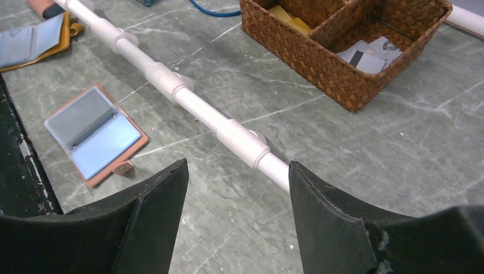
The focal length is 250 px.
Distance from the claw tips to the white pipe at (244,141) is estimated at 0.147 metres.
